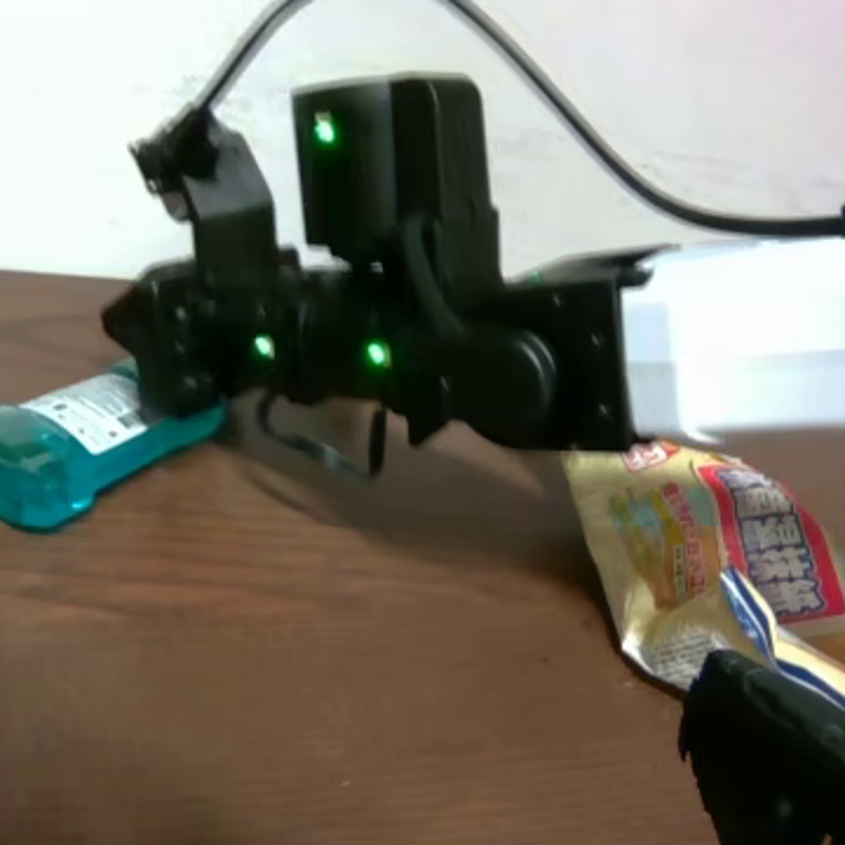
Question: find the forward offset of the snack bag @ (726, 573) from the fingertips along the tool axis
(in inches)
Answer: 8.0

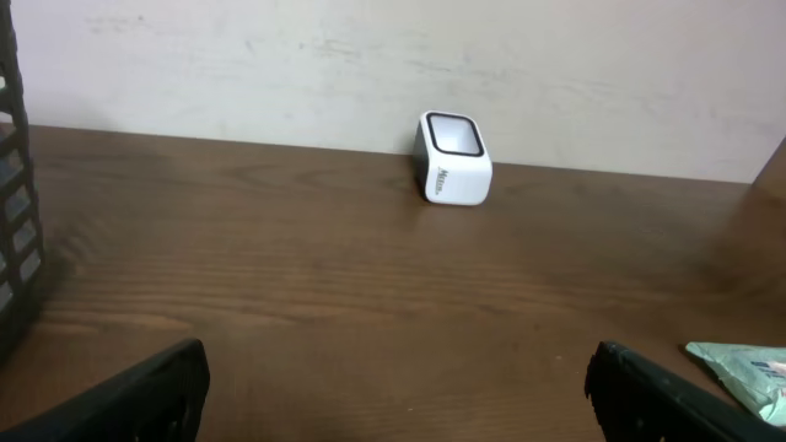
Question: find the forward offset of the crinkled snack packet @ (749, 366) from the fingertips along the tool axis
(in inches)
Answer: 7.1

